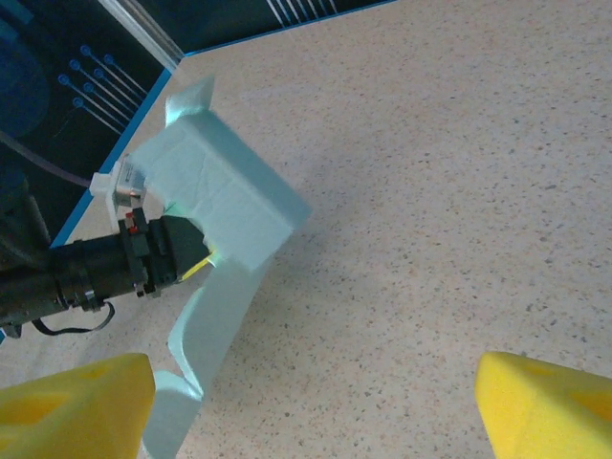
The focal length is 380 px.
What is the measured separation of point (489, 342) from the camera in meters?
0.254

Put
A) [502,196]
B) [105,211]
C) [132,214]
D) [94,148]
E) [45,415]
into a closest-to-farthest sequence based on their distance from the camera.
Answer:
[45,415] → [502,196] → [132,214] → [105,211] → [94,148]

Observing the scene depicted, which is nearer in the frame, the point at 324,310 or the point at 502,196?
the point at 502,196

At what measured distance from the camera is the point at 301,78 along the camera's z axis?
522 millimetres

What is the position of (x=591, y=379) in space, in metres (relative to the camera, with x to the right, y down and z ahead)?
(0.056, 0.029, 0.074)

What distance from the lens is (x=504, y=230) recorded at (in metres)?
0.284

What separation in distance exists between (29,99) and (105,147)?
0.147 m

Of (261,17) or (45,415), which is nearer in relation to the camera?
(45,415)

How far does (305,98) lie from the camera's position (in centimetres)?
49.4

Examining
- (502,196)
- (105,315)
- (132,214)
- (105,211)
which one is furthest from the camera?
(105,211)

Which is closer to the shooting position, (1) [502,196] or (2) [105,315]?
(1) [502,196]

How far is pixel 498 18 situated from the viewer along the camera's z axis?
1.275 feet

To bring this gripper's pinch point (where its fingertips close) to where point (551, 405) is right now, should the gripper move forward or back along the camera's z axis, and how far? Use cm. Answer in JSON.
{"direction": "back", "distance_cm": 2.7}

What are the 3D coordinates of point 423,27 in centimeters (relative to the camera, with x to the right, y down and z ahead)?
(13.8, -24.6, 44.3)

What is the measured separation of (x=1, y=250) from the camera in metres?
0.262

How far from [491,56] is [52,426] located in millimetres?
435

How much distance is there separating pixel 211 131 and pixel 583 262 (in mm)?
258

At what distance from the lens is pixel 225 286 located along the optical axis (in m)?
0.220

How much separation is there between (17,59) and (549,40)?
78.7 centimetres

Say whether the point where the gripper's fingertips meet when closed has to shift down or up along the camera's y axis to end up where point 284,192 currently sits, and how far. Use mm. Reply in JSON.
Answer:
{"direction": "up", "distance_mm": 62}

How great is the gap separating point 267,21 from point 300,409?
0.623m

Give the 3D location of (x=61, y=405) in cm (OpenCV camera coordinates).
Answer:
(-4.4, 3.1, 6.7)

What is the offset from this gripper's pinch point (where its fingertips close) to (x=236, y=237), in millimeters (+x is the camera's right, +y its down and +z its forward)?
(-43, -32, 129)

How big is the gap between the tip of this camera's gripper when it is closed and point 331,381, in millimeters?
221

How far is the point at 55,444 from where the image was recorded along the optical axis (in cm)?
6.1

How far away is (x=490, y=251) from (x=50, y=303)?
1.143 ft

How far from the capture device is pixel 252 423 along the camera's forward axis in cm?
31.3
